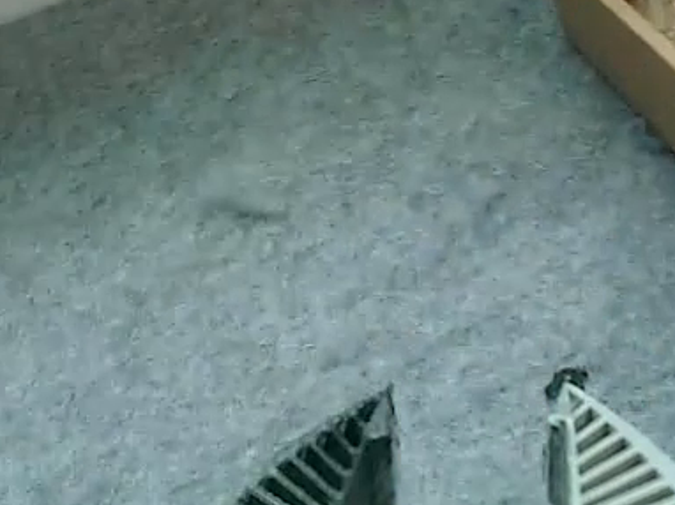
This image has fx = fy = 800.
Is the camera closer to the surface at (271,477) than to the grey worktop at pixel (170,225)? Yes or no?

yes

Give me the range from the camera to the surface at (651,129).

0.258 m from the camera.

How far away does the surface at (638,147) sit from the point where this was shot?

I'd say 0.256 m.

How much farther from the camera is the surface at (262,131) than the surface at (306,394)?

0.078 m farther.

Measure the straight-line distance from the surface at (638,147) to the grey worktop at pixel (170,225).

I'd say 0.174 m.

the depth at the surface at (34,253)?

That's 0.332 m.

Please estimate how far the surface at (651,129) lies from the surface at (271,477).

roughly 0.199 m

What's the 3D distance the surface at (34,253) to the surface at (207,11)?

Straight line: 0.139 m.

